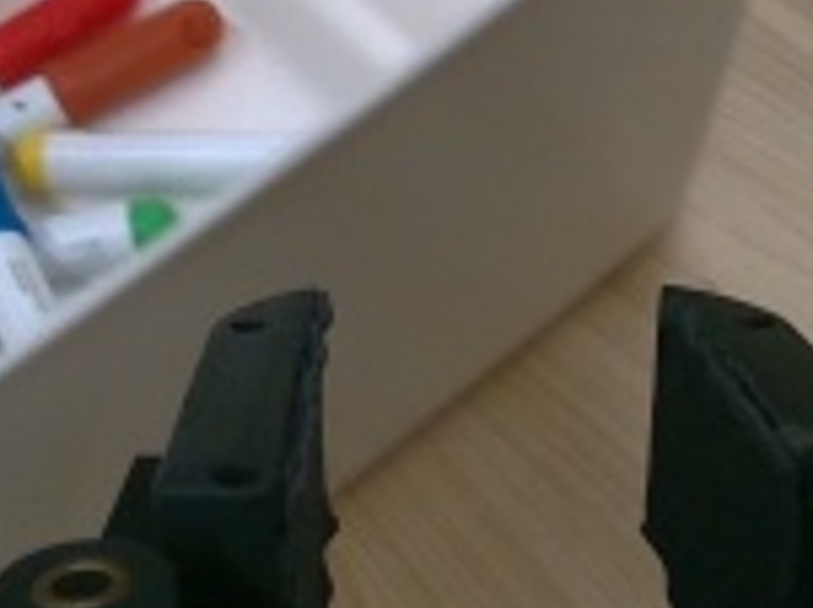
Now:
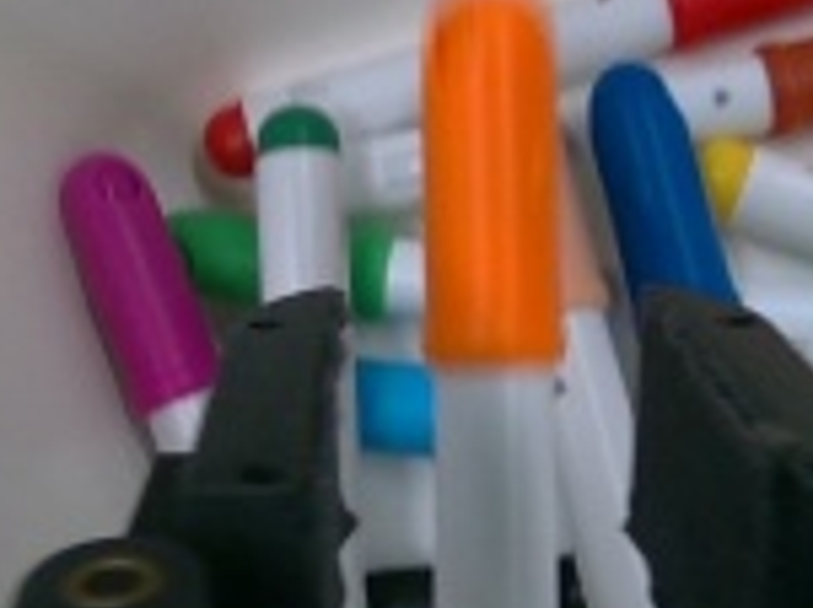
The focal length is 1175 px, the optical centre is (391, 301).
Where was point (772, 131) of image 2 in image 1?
[69, 121]
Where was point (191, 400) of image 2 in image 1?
out of view
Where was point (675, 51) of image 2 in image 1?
[4, 89]
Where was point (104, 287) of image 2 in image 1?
out of view
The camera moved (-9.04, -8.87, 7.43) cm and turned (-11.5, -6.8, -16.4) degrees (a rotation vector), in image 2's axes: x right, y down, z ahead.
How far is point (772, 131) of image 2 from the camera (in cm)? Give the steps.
Same point in image 1: (69, 121)
Lens distortion: small
With the camera's turn undone = (69, 121) rotated by (11.5, 6.8, 16.4) degrees = (299, -190)
Disparity in x = 299 − 772 = -473 px
Pixels from centre = 299 − 391 = -92 px
Depth = (focal length × move right − pixels from centre × move ahead) ÷ disparity = (1175 × (-9.04) − (-92) × 7.43) ÷ (-473) = (-10622 − (-683.56)) ÷ (-473) = -9938.44 ÷ (-473) = 21.0 cm
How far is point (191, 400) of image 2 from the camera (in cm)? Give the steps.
Same point in image 1: out of view, so can't triangulate
Depth ≈ 19.2 cm
